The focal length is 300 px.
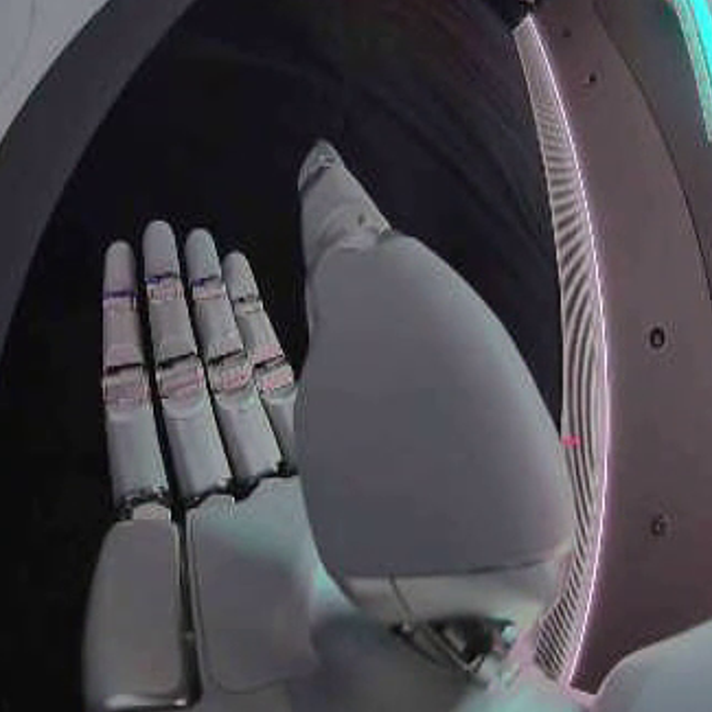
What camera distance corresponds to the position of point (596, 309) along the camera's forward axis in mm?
1220

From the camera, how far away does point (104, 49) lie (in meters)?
0.12

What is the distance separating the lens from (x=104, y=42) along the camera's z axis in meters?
0.12

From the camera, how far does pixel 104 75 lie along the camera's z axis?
143 mm

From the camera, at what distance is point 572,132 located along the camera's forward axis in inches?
53.49
